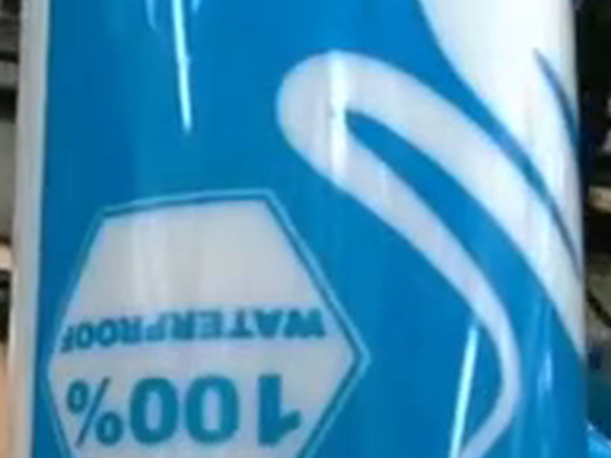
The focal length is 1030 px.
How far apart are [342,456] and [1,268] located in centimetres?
65.1

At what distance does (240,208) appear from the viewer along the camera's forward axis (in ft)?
0.230

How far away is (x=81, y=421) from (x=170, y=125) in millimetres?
21

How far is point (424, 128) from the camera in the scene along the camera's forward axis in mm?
73

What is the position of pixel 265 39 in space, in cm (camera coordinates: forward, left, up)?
(7.3, 0.3, 1.3)

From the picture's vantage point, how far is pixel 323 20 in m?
0.074

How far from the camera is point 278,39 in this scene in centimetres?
7.3

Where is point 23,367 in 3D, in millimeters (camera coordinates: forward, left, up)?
(75, 21, -10)

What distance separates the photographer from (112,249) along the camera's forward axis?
0.071 m

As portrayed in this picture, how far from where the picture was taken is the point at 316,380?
2.64 inches

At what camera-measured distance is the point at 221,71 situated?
7.3cm

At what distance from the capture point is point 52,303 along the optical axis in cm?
7.3

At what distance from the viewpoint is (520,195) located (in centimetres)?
7.6

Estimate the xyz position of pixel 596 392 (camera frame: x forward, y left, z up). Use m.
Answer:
(0.601, -0.161, -0.094)
